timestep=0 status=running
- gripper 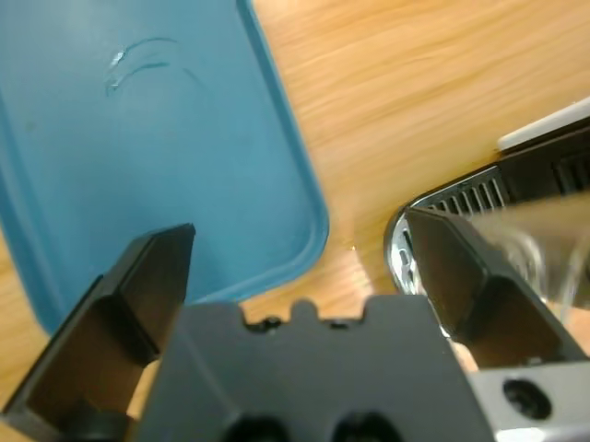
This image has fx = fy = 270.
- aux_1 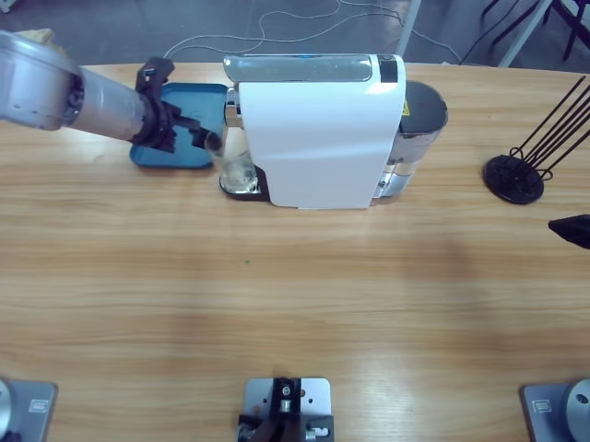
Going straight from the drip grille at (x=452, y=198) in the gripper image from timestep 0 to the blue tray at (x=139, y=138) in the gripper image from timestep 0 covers 17.8 cm.
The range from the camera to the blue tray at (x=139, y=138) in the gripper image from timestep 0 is 15.6 cm.
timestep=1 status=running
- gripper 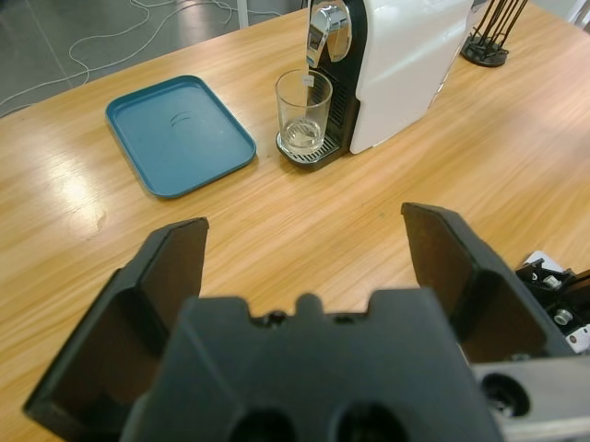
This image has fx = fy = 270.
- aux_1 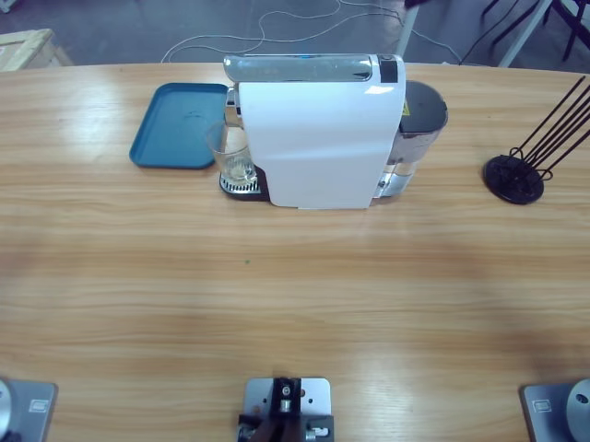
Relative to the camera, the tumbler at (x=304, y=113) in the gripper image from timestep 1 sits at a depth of 34.0 cm.
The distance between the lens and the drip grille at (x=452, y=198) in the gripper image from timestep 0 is 14.7 cm.
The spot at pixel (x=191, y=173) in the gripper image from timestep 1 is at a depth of 40.3 cm.
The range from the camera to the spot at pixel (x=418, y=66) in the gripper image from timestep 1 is 35.5 cm.
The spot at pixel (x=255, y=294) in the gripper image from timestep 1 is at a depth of 32.9 cm.
